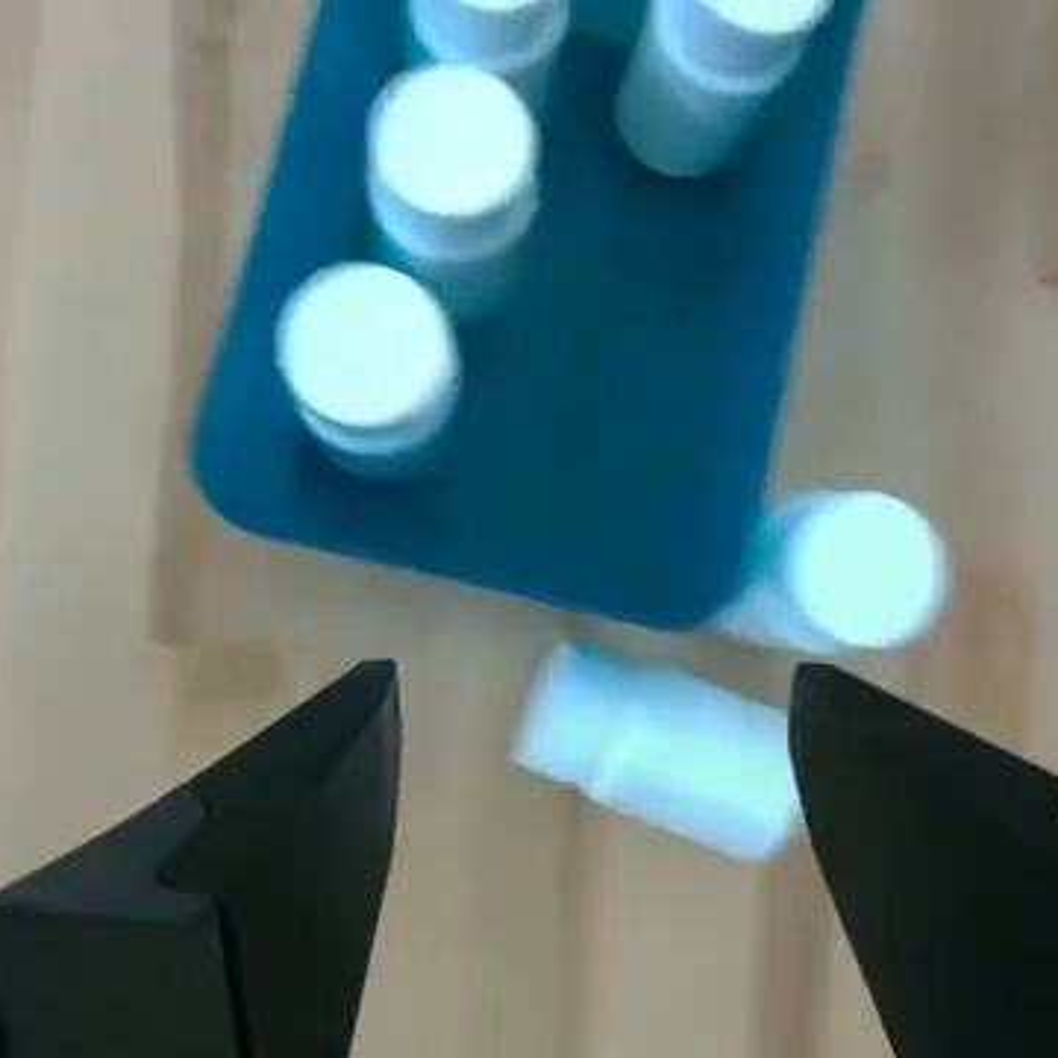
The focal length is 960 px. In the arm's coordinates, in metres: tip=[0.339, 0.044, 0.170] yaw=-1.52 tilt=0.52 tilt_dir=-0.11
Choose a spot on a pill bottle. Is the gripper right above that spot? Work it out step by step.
Pill bottle: pixel (847, 577)
Going straight down, the gripper lands at: (500, 703)
Offset right in the picture ≈ 0.072 m
Offset up in the picture ≈ 0.027 m
Picture right, in the arm's axes = (cos(yaw), sin(yaw)) = (cos(-1.52), sin(-1.52)) = (0.051, -0.999)
Picture up, in the arm's axes = (-sin(yaw), cos(yaw)) = (0.999, 0.051)
Move = offset right · picture right + offset up · picture up = 0.072 · (0.051, -0.999) + 0.027 · (0.999, 0.051) = (0.031, -0.071) m
Target = tip + move = (0.339, 0.044) + (0.031, -0.071) = (0.370, -0.027) m
Distance to move = √(0.031² + (-0.071)²) = 0.077 m
Lined up (within 0.02 m)? 0.077 ≥ 0.02, so no
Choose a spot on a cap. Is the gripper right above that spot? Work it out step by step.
Cap: pixel (365, 327)
Going straight down, the gripper lands at: (500, 703)
Offset right in the picture ≈ -0.034 m
Offset up in the picture ≈ 0.079 m
Picture right, in the arm's axes = (cos(yaw), sin(yaw)) = (cos(-1.52), sin(-1.52)) = (0.051, -0.999)
Picture up, in the arm's axes = (-sin(yaw), cos(yaw)) = (0.999, 0.051)
Move = offset right · picture right + offset up · picture up = -0.034 · (0.051, -0.999) + 0.079 · (0.999, 0.051) = (0.077, 0.038) m
Target = tip + move = (0.339, 0.044) + (0.077, 0.038) = (0.416, 0.082) m
Distance to move = √(0.077² + 0.038²) = 0.086 m
Lined up (within 0.02 m)? 0.086 ≥ 0.02, so no
